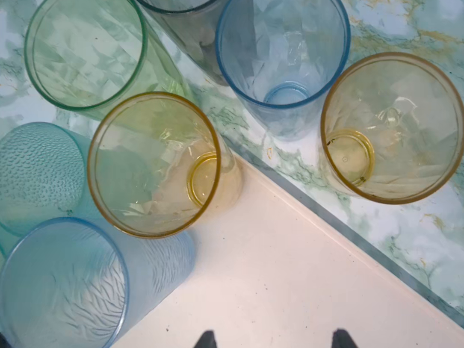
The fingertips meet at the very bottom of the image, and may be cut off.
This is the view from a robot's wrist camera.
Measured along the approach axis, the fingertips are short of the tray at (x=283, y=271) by 168 mm.
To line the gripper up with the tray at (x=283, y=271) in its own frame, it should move 17 mm to the right and 123 mm down.
